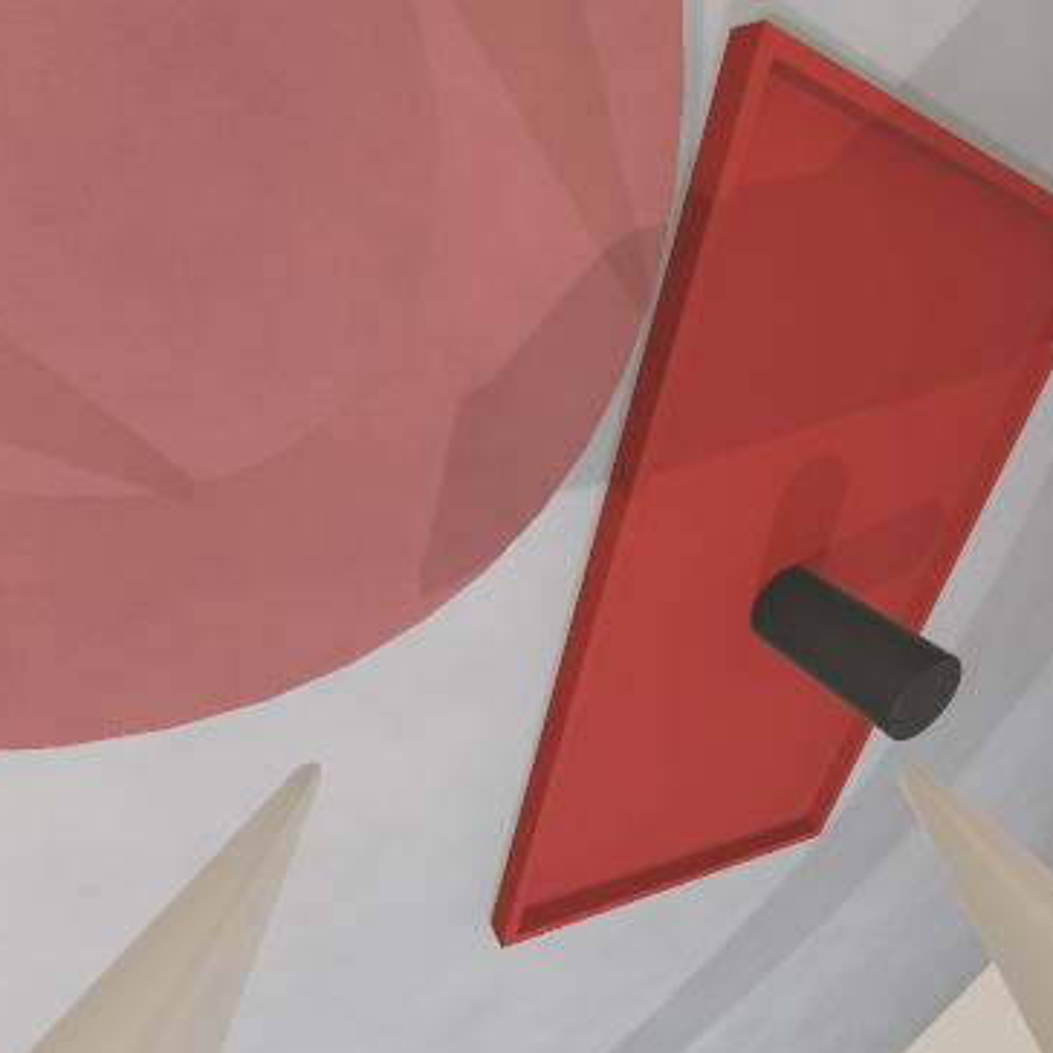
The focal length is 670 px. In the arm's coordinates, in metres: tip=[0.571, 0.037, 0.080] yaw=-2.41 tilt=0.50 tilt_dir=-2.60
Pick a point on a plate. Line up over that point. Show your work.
Plate: pixel (206, 337)
Going straight down, the gripper lands at: (453, 567)
Error right in the picture ≈ -0.045 m
Error up in the picture ≈ 0.064 m
Picture right, in the arm's axes = (cos(yaw), sin(yaw)) = (cos(-2.41), sin(-2.41)) = (-0.744, -0.668)
Picture up, in the arm's axes = (-sin(yaw), cos(yaw)) = (0.668, -0.744)
Move = error right × picture right + error up × picture up = -0.045 × (-0.744, -0.668) + 0.064 × (0.668, -0.744) = (0.076, -0.018) m
Goal = tip + move = (0.571, 0.037) + (0.076, -0.018) = (0.647, 0.019) m
Distance to move = √(0.076² + (-0.018)²) = 0.078 m
Already lined up (within 0.02 m)? 0.078 ≥ 0.02, so no
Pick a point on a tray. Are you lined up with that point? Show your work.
Tray: pixel (785, 458)
Going straight down, the gripper lands at: (453, 567)
Error right in the picture ≈ 0.113 m
Error up in the picture ≈ 0.011 m
Picture right, in the arm's axes = (cos(yaw), sin(yaw)) = (cos(-2.41), sin(-2.41)) = (-0.744, -0.668)
Picture up, in the arm's axes = (-sin(yaw), cos(yaw)) = (0.668, -0.744)
Move = error right × picture right + error up × picture up = 0.113 × (-0.744, -0.668) + 0.011 × (0.668, -0.744) = (-0.077, -0.084) m
Goal = tip + move = (0.571, 0.037) + (-0.077, -0.084) = (0.494, -0.047) m
Distance to move = √((-0.077)² + (-0.084)²) = 0.114 m
Lined up (within 0.02 m)? 0.114 ≥ 0.02, so no
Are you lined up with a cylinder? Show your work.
Cylinder: pixel (857, 652)
Going straight down, the gripper lands at: (453, 567)
Error right in the picture ≈ 0.113 m
Error up in the picture ≈ -0.038 m
Picture right, in the arm's axes = (cos(yaw), sin(yaw)) = (cos(-2.41), sin(-2.41)) = (-0.744, -0.668)
Picture up, in the arm's axes = (-sin(yaw), cos(yaw)) = (0.668, -0.744)
Move = error right × picture right + error up × picture up = 0.113 × (-0.744, -0.668) + (-0.038) × (0.668, -0.744) = (-0.109, -0.047) m
Goal = tip + move = (0.571, 0.037) + (-0.109, -0.047) = (0.462, -0.010) m
Distance to move = √((-0.109)² + (-0.047)²) = 0.119 m
Lined up (within 0.02 m)? 0.119 ≥ 0.02, so no
